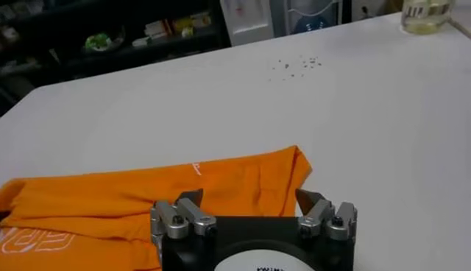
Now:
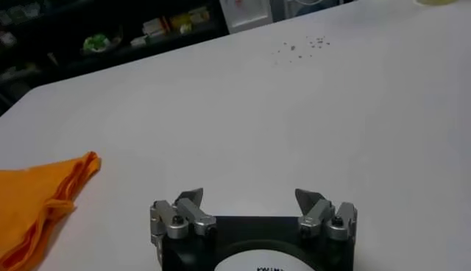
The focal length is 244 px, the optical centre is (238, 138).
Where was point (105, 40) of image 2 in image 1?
[107, 39]
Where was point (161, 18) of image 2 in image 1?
[163, 20]
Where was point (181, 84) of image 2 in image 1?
[181, 94]
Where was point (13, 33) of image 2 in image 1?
[16, 28]
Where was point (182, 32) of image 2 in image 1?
[184, 36]
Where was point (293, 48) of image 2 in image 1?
[288, 66]
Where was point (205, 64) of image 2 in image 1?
[205, 76]
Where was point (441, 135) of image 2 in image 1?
[412, 160]
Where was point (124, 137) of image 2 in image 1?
[125, 143]
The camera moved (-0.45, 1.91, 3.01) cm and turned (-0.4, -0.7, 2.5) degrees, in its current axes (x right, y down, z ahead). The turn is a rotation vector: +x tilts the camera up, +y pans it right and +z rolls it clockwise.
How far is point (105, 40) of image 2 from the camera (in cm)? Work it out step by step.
Match in image 1: (107, 39)
Lens distortion: small
Corrected for the turn = (107, 39) rotated by (0.4, 0.7, -2.5) degrees = (106, 43)
Disparity in y = 43 - 40 = 3 px, too small to triangulate
Depth by eye ≈ 177.6 cm
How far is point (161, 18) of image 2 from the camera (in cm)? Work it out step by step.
Match in image 1: (163, 20)
Lens distortion: small
Corrected for the turn = (163, 20) rotated by (0.4, 0.7, -2.5) degrees = (161, 22)
Disparity in y = 22 - 18 = 4 px, too small to triangulate
Depth by eye ≈ 180.8 cm
